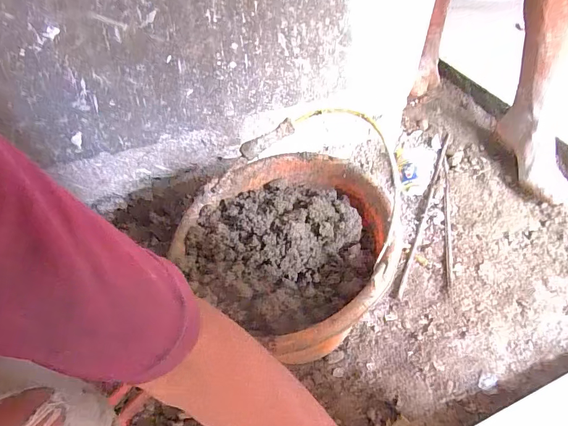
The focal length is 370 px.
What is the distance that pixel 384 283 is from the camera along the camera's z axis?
38.2 cm

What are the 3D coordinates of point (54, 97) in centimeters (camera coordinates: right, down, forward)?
(-31.4, -15.8, 51.1)

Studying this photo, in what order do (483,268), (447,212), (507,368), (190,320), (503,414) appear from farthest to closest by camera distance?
(447,212) > (483,268) > (507,368) > (503,414) > (190,320)

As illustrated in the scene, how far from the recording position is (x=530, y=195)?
29.59 inches

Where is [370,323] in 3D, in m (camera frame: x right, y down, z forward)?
(0.133, 0.170, 0.563)

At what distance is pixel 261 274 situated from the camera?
421 mm

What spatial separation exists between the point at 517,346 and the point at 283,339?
1.301 ft

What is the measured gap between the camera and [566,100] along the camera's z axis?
41.58 inches

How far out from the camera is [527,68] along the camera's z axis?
2.652 feet

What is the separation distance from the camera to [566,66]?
1037 millimetres

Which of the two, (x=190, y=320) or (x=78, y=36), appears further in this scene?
(x=78, y=36)

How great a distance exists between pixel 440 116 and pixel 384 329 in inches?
24.89

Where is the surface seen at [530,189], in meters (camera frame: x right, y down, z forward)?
(0.503, -0.047, 0.747)

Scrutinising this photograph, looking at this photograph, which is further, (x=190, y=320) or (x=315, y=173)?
(x=315, y=173)

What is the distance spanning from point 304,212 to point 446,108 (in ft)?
2.405

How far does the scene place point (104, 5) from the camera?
1.520 feet

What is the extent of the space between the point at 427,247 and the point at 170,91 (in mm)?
509

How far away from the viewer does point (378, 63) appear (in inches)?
28.20

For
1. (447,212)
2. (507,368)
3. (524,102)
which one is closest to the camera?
(507,368)

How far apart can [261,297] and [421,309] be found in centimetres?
30.5

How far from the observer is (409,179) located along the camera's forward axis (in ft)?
2.479

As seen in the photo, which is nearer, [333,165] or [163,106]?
[333,165]

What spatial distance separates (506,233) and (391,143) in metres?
0.296
